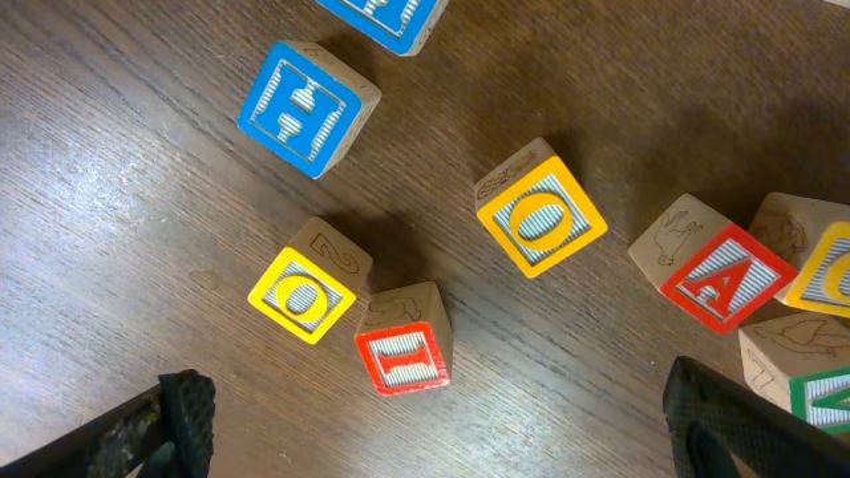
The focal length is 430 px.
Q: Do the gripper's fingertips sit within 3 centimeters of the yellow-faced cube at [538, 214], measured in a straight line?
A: no
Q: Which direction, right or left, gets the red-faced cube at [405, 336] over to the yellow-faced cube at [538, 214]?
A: right
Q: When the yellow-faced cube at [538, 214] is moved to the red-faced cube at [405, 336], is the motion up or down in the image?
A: down
